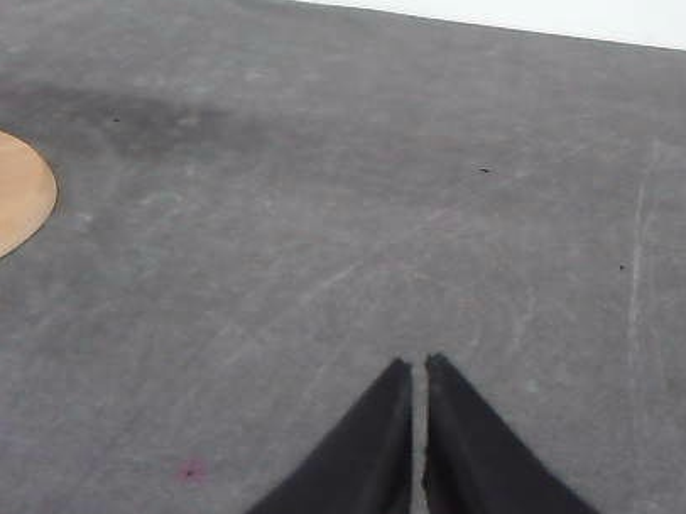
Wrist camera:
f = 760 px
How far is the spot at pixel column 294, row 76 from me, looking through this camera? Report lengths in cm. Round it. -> 55cm
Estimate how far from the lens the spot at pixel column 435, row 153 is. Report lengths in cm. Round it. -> 47cm
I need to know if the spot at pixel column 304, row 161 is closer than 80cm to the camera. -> yes
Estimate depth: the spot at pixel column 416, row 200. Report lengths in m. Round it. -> 0.42m
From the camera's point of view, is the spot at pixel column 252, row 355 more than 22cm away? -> yes
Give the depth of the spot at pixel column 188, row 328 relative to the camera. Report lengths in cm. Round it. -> 32cm
